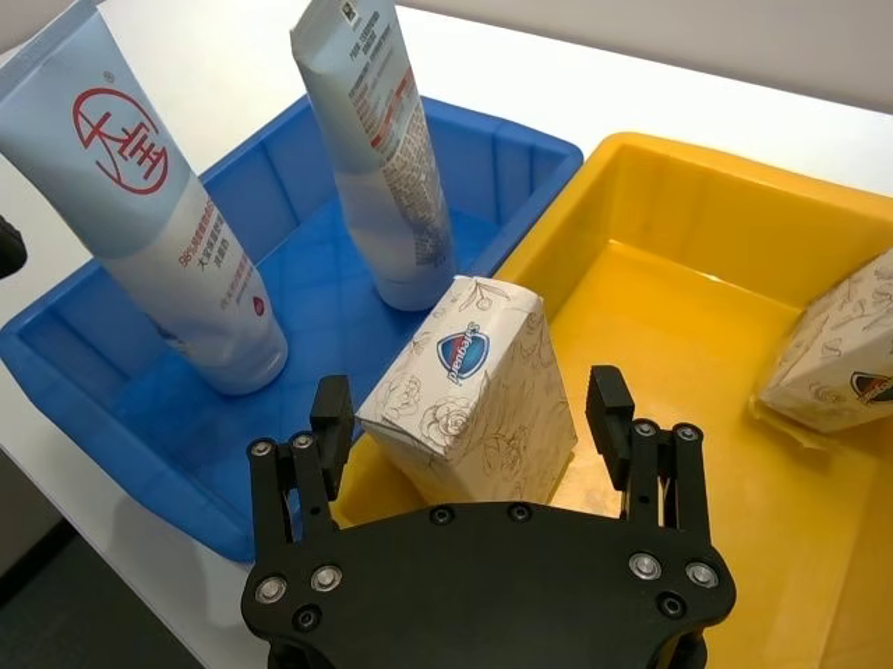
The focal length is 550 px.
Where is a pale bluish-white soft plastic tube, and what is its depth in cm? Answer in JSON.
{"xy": [147, 211], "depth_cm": 20.0}
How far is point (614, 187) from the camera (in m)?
0.28
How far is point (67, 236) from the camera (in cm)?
39.1
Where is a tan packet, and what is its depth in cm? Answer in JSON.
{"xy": [825, 349], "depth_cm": 21.3}
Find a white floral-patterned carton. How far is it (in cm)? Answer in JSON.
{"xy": [475, 404], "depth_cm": 14.4}
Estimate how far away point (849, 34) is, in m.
0.35
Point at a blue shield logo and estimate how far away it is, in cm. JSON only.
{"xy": [466, 354], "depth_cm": 16.0}
